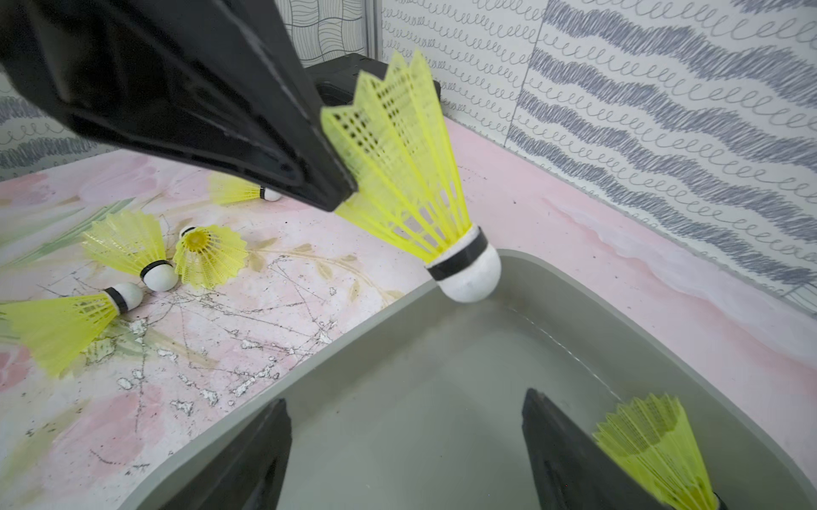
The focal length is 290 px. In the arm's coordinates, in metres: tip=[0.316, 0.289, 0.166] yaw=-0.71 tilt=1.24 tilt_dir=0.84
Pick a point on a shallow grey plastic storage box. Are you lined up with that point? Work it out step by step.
Shallow grey plastic storage box: at (404, 402)
Where the gripper would land, going straight down: (391, 484)
Offset right in the picture ≈ 0.008 m
Offset up in the picture ≈ 0.050 m
Picture right, in the arm's axes = (cos(yaw), sin(yaw)) = (cos(-0.71), sin(-0.71)) = (0.758, -0.652)
Picture up, in the arm's axes = (-sin(yaw), cos(yaw)) = (0.652, 0.758)
Move = offset right × picture right + offset up × picture up = 0.008 × (0.758, -0.652) + 0.050 × (0.652, 0.758) = (0.039, 0.033) m
New position = tip + move = (0.316, 0.289) + (0.039, 0.033) = (0.355, 0.322) m
Distance to move = √(0.039² + 0.033²) = 0.051 m
Lined up (within 0.02 m)? 0.051 ≥ 0.02, so no
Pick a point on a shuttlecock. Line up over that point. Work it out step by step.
Shuttlecock: at (387, 133)
Where the gripper would land, going straight down: (391, 484)
Offset right in the picture ≈ -0.011 m
Offset up in the picture ≈ 0.051 m
Picture right, in the arm's axes = (cos(yaw), sin(yaw)) = (cos(-0.71), sin(-0.71)) = (0.758, -0.652)
Picture up, in the arm's axes = (-sin(yaw), cos(yaw)) = (0.652, 0.758)
Move = offset right × picture right + offset up × picture up = -0.011 × (0.758, -0.652) + 0.051 × (0.652, 0.758) = (0.025, 0.046) m
New position = tip + move = (0.316, 0.289) + (0.025, 0.046) = (0.341, 0.335) m
Distance to move = √(0.025² + 0.046²) = 0.052 m
Lined up to begin with (within 0.02 m)? 0.052 ≥ 0.02, so no
